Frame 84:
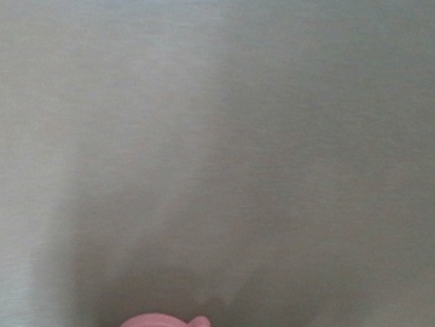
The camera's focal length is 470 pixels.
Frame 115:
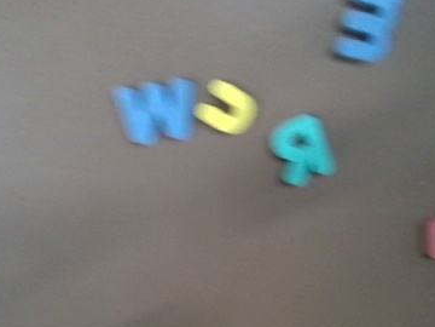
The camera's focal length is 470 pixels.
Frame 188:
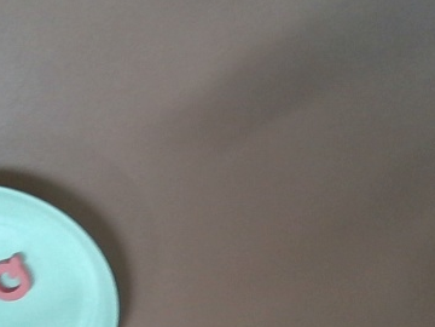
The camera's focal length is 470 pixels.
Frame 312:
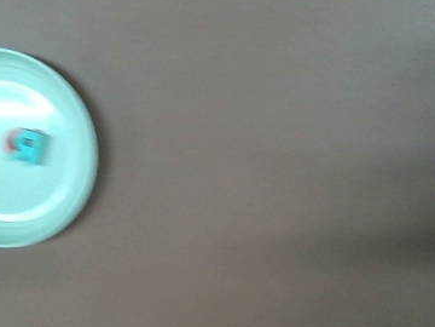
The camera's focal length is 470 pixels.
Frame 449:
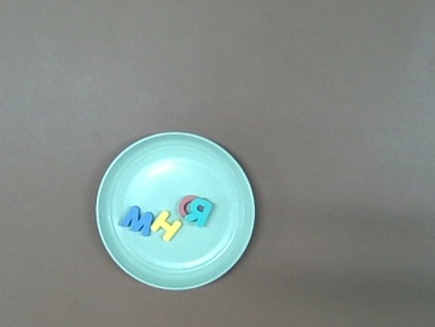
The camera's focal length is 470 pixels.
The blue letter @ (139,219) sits 59.8 cm from the camera.
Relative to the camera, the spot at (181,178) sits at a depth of 60.1 cm.
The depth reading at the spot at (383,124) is 60.8 cm.
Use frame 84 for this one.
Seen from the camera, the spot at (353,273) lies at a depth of 15.5 cm.
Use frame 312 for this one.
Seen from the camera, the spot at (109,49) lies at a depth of 47.6 cm.
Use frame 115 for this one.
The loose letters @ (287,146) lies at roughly 26.5 cm from the camera.
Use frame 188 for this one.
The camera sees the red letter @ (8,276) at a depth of 34.4 cm.
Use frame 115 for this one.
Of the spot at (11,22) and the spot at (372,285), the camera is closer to the spot at (11,22).
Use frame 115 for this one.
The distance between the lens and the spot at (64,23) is 25.1 cm.
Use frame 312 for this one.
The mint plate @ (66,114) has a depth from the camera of 46.9 cm.
